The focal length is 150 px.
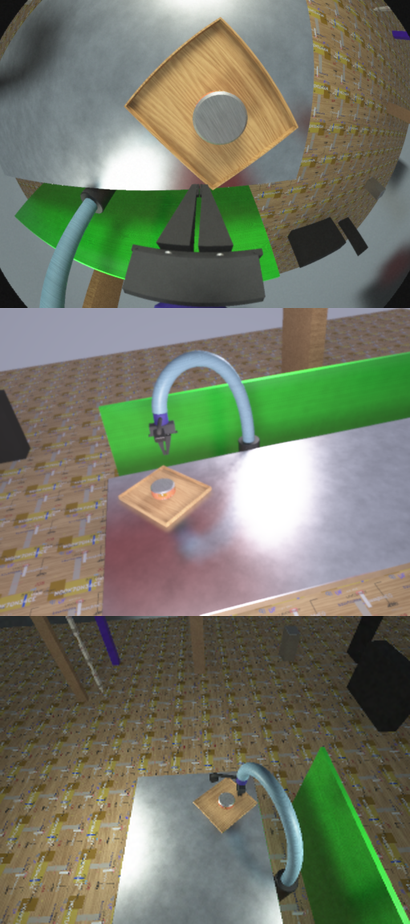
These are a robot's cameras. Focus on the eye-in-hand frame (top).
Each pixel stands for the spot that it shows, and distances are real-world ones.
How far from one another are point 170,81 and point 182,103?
0.141ft

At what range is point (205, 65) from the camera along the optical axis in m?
0.205

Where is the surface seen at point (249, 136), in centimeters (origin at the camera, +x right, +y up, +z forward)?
(8.3, 3.2, 26.3)

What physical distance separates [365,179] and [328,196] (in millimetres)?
970

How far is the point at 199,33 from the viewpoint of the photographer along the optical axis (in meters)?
0.172

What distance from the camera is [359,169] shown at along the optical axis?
1.146 meters

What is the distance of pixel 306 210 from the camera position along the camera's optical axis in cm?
138.5

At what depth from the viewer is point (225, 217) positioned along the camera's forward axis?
63.5cm

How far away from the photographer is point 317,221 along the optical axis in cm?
154.7

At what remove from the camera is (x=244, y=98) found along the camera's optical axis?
23.0 cm

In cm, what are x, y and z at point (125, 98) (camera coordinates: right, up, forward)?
(-14.4, 10.1, 22.6)

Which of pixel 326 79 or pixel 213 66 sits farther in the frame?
pixel 326 79

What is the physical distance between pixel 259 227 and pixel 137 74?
67.9cm

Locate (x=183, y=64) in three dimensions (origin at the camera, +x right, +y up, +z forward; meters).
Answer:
(-0.034, 0.143, 0.203)

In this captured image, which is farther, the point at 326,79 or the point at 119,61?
the point at 326,79

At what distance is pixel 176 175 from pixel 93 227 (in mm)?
669

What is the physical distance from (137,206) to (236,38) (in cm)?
82.5

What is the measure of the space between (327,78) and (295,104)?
1013 mm

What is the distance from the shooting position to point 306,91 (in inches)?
8.73

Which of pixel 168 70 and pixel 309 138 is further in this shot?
pixel 309 138

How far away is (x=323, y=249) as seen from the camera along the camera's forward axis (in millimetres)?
1151
